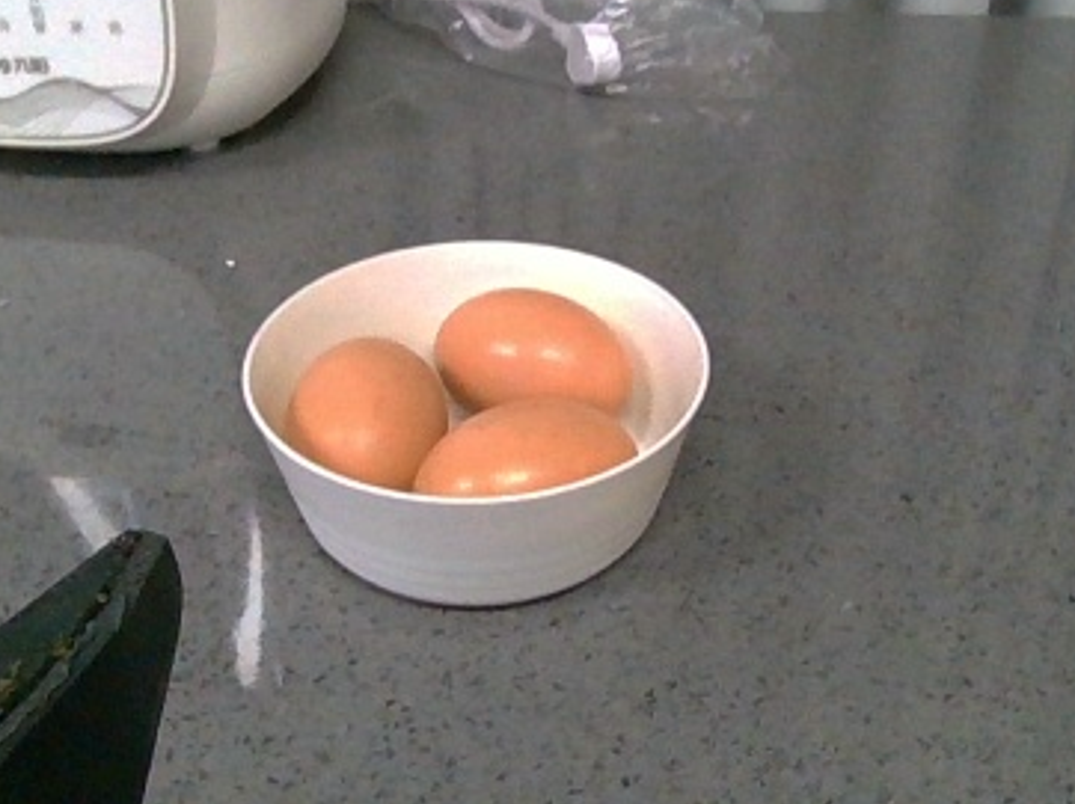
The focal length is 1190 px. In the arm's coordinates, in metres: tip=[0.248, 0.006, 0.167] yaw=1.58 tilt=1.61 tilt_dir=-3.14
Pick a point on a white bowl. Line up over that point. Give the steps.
White bowl: pixel (429, 550)
Spot straight below the gripper: below the picture
Offset right in the picture ≈ -0.036 m
Offset up in the picture ≈ 0.134 m
Picture right, in the arm's axes = (cos(yaw), sin(yaw)) = (cos(1.58), sin(1.58)) = (-0.009, 1.000)
Picture up, in the arm's axes = (-sin(yaw), cos(yaw)) = (-1.000, -0.009)
Move = offset right × picture right + offset up × picture up = -0.036 × (-0.009, 1.000) + 0.134 × (-1.000, -0.009) = (-0.134, -0.037) m
Goal = tip + move = (0.248, 0.006) + (-0.134, -0.037) = (0.114, -0.031) m
Length of the move = √((-0.134)² + (-0.037)²) = 0.139 m
Lined up to begin with (within 0.02 m)? 0.139 ≥ 0.02, so no
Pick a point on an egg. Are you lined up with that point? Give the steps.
Egg: pixel (369, 416)
Spot straight below the gripper: below the picture
Offset right in the picture ≈ -0.052 m
Offset up in the picture ≈ 0.169 m
Picture right, in the arm's axes = (cos(yaw), sin(yaw)) = (cos(1.58), sin(1.58)) = (-0.009, 1.000)
Picture up, in the arm's axes = (-sin(yaw), cos(yaw)) = (-1.000, -0.009)
Move = offset right × picture right + offset up × picture up = -0.052 × (-0.009, 1.000) + 0.169 × (-1.000, -0.009) = (-0.169, -0.054) m
Goal = tip + move = (0.248, 0.006) + (-0.169, -0.054) = (0.079, -0.048) m
Length of the move = √((-0.169)² + (-0.054)²) = 0.177 m
Lined up (within 0.02 m)? 0.177 ≥ 0.02, so no
